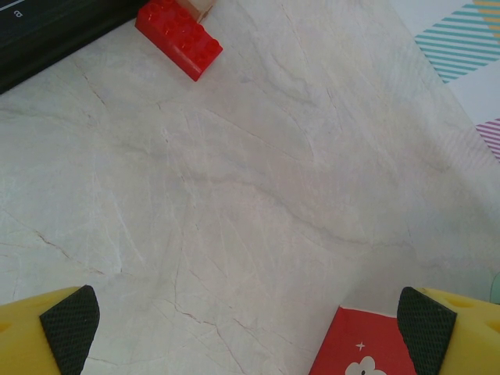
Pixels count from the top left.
The gripper should back off from the chessboard at 47,40; which way should it move sideways? Format: JSON
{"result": "right"}
Out of reach or not: with a 12 cm straight-line reach from the fingertips, is the red brick at 180,37 out of reach? Format: JSON
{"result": true}
If the robot picked up the paper bag at 363,352, which way would it have to carry it in the image to reach the red brick at 180,37, down or up? Format: JSON
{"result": "up"}
relative to the red brick at 180,37, is the paper bag at 363,352 left or right in the picture? Format: JSON
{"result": "right"}
Tell me whether the chessboard at 47,40 needs to go down or up in the image to reach the paper bag at 363,352. Format: JSON
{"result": "down"}
